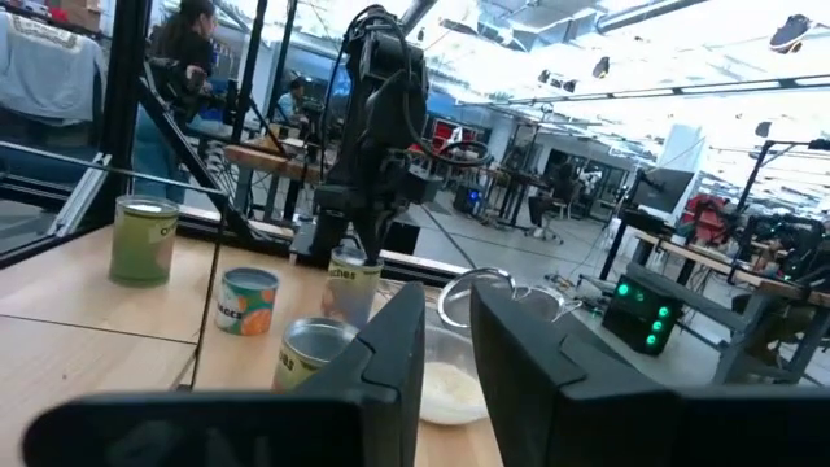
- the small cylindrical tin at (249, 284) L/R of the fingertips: left
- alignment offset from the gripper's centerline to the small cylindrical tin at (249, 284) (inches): left 8 / down 7
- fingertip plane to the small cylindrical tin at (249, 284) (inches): 13
